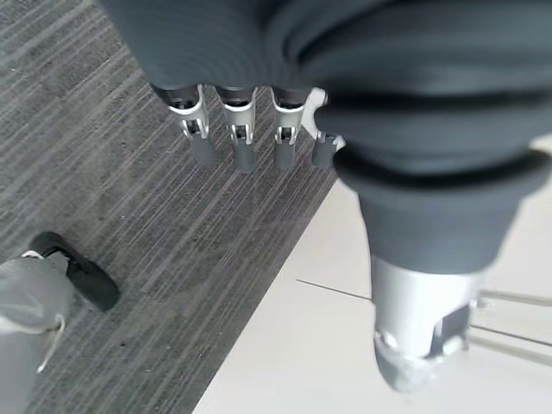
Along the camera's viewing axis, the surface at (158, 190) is 62.7 centimeters out.
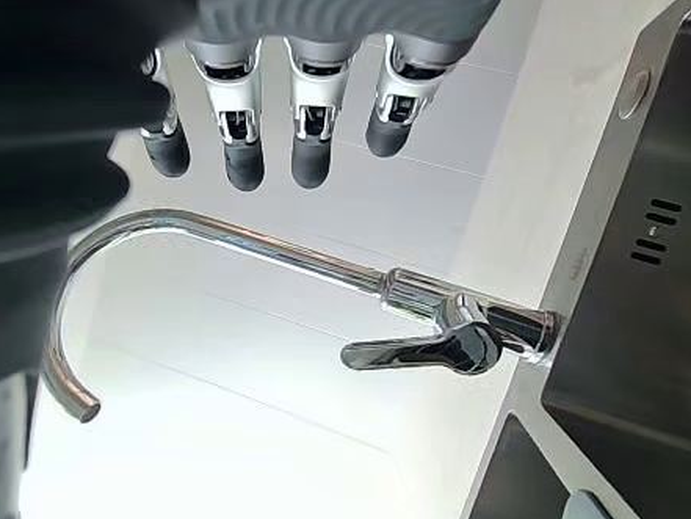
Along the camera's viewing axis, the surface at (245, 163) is 17.4 centimeters out.
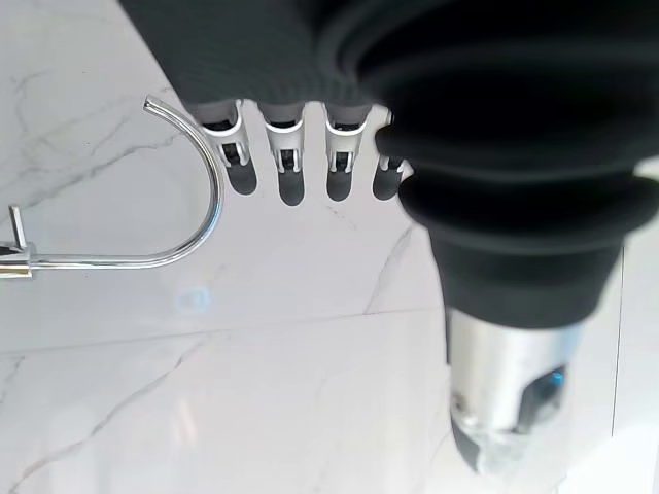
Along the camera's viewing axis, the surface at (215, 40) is 6.6 centimeters out.
